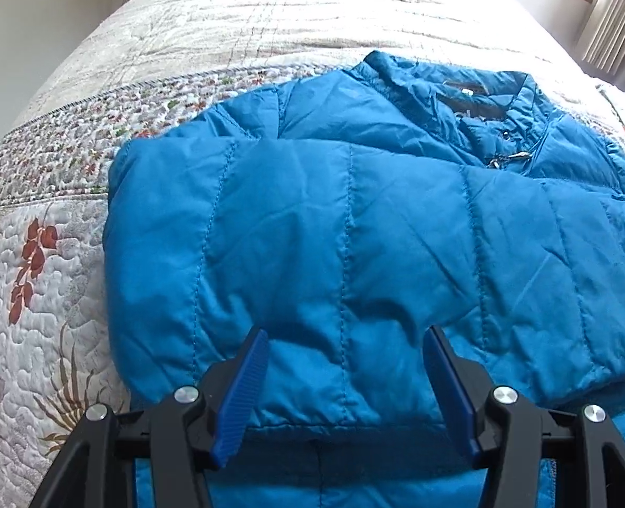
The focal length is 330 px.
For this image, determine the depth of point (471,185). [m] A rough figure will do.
0.16 metres

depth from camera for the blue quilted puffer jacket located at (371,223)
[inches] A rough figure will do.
6 inches

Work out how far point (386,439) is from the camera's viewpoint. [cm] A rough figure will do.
12 centimetres

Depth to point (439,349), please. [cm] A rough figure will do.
9 centimetres

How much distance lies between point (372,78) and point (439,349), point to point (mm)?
228 millimetres

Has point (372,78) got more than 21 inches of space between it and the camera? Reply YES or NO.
NO

